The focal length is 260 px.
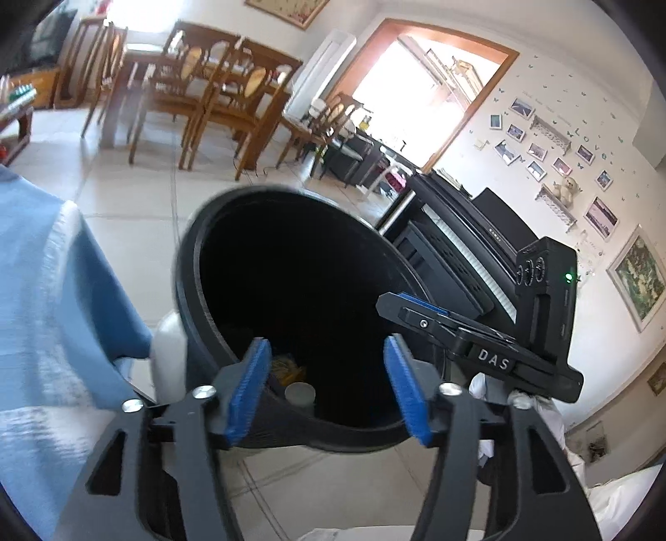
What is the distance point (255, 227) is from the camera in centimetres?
27.7

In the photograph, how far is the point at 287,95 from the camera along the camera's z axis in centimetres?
152.3

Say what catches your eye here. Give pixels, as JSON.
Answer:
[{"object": "black piano", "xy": [466, 250]}, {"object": "blue cloth", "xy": [50, 312]}, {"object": "black round trash bin", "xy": [200, 258]}]

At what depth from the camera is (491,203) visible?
1.39 m

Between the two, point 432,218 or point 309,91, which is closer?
point 432,218

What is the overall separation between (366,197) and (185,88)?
2.52 m

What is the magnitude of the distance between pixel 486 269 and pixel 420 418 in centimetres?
152.6

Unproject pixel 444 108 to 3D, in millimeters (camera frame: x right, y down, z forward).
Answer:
(2091, -3026, 3489)

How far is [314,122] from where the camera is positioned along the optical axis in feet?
8.24

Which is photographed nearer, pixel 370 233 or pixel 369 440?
pixel 369 440

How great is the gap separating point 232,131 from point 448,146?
7.368 feet

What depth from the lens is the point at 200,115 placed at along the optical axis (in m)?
1.33

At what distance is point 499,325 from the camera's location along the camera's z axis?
1271mm

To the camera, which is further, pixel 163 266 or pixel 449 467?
pixel 163 266

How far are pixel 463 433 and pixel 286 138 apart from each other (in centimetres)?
346.4

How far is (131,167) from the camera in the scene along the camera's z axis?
1193 millimetres

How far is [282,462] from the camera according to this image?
67.8 centimetres

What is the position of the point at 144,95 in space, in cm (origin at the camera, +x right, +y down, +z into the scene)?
(-117.1, -117.4, 100.1)
